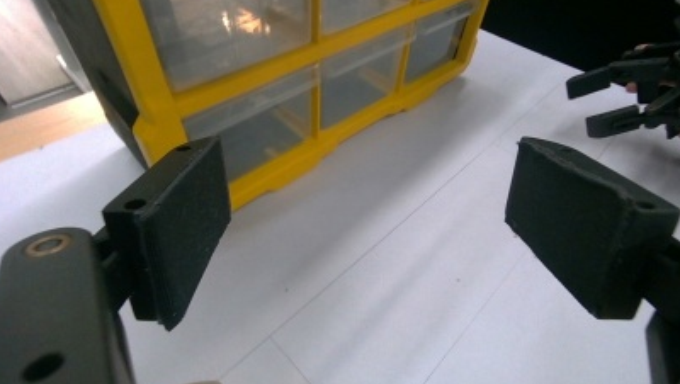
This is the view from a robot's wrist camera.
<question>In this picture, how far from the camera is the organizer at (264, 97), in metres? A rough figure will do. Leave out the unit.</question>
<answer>0.27</answer>
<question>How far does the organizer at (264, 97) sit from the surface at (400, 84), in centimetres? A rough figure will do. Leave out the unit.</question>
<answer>19</answer>
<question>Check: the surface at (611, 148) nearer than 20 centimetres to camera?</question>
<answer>No.</answer>
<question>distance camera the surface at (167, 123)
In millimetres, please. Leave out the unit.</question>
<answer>220</answer>
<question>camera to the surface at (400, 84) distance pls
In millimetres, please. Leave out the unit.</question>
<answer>402</answer>
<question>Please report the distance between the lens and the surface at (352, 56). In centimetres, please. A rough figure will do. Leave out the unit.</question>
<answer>31</answer>
